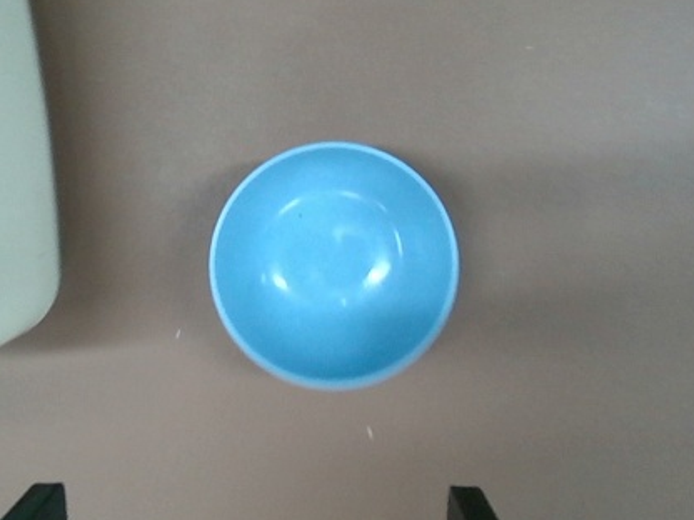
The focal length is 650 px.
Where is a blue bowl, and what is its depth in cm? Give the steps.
Pixel: (334, 252)
Opposite edges: (334, 142), (334, 389)
Span in pixels = 389 - 142 = 247 px
True span ≈ 13.6 cm
Distance = focal length × true span / span in pixels = 650 × 13.6 / 247 = 35.8 cm
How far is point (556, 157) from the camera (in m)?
0.39
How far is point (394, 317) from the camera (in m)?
0.38
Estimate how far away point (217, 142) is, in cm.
39.9
